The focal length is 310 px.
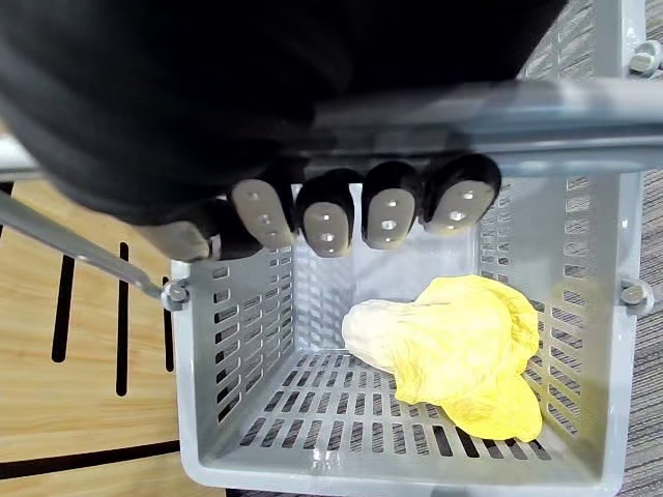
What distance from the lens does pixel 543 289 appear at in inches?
8.94

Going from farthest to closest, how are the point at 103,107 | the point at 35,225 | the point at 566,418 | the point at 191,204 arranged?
the point at 566,418, the point at 35,225, the point at 191,204, the point at 103,107

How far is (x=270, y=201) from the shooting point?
0.079 meters

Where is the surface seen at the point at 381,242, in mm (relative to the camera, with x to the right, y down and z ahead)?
(17, -5, 92)

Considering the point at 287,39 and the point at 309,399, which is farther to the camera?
the point at 309,399

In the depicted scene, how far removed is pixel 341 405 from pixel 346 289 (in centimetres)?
14.9

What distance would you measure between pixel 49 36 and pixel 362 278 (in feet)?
1.159

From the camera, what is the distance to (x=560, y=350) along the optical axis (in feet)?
0.698

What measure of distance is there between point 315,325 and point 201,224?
324mm

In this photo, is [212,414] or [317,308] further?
[317,308]

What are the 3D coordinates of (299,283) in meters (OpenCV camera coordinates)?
(-0.030, 0.029, 0.396)

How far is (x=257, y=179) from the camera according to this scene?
72 millimetres

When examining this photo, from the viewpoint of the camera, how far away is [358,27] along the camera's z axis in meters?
0.051

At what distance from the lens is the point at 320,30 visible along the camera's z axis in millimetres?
49

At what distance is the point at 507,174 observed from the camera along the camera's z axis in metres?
0.079

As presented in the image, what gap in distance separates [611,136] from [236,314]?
0.783 ft

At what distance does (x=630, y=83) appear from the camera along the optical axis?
0.060 m

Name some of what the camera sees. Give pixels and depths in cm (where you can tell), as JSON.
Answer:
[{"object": "yellow vegetable", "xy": [457, 352]}, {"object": "grey slatted basket", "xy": [238, 342], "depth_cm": 25.6}]
